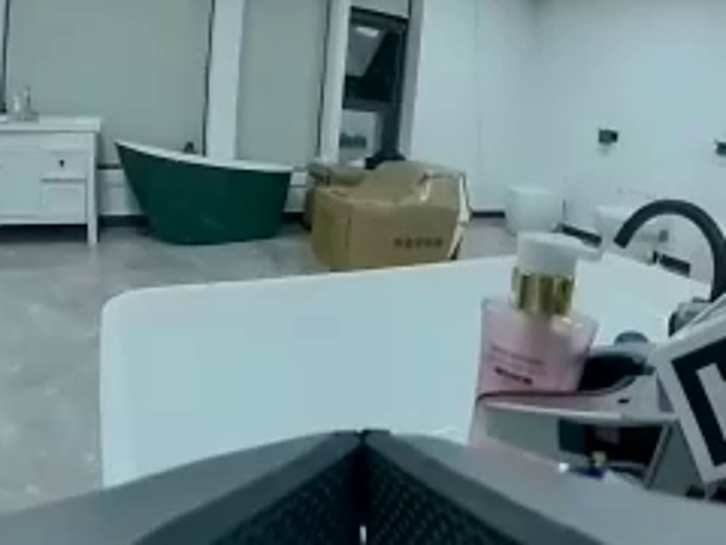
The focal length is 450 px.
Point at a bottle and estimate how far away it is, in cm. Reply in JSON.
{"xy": [533, 340], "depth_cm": 24.4}
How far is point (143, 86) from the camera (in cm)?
325.1
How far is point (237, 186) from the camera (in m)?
3.002
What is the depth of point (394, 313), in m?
0.879
